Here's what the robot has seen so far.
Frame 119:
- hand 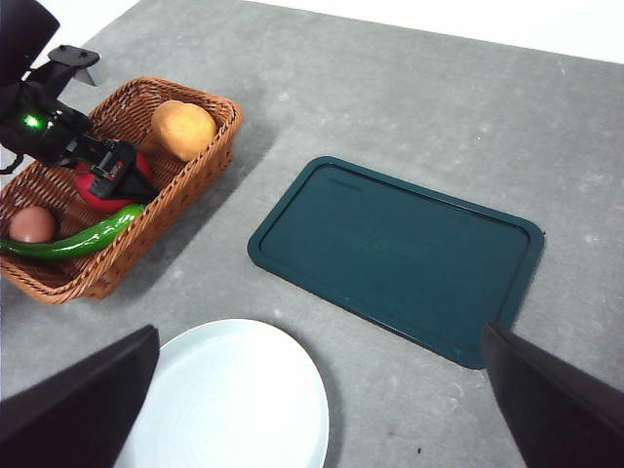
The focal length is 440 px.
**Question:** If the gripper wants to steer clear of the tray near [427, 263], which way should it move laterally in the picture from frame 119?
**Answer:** left

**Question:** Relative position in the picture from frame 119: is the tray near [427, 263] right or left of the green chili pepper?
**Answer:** right

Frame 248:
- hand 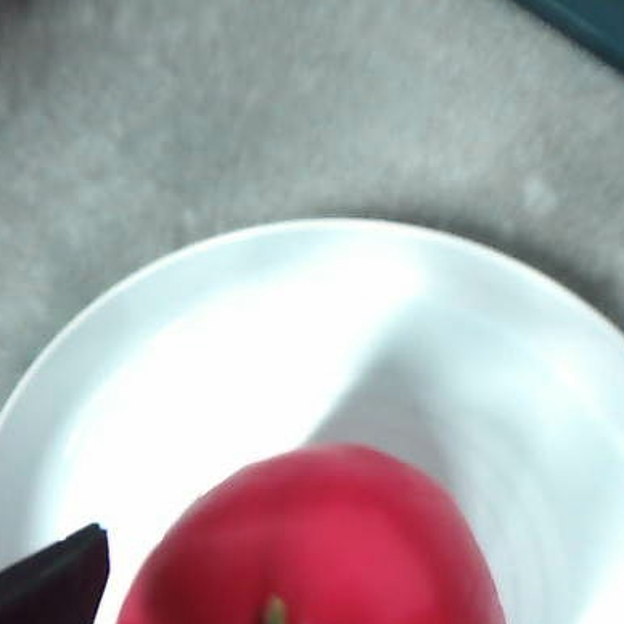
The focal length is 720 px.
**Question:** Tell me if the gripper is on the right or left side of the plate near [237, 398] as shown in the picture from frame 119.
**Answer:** right

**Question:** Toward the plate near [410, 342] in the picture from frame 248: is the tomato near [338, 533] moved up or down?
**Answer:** up

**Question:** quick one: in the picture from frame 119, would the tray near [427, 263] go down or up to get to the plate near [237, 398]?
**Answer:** down

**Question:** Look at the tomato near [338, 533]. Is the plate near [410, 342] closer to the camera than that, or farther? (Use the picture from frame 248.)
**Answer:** farther

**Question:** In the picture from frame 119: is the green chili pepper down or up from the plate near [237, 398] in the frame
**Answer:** up

